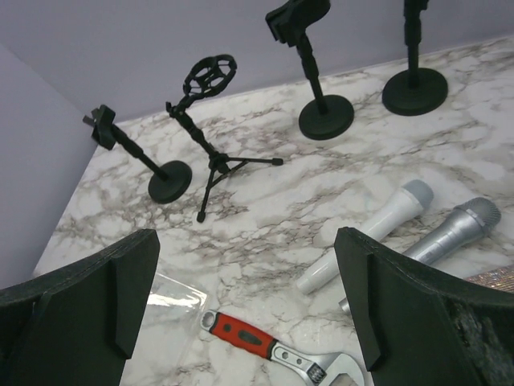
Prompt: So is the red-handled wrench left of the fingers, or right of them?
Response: right

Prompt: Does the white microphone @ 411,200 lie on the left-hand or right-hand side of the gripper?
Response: right

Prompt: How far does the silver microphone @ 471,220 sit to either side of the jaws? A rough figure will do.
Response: Roughly 272 mm right for the silver microphone @ 471,220.

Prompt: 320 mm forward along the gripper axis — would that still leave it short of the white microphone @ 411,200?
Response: no

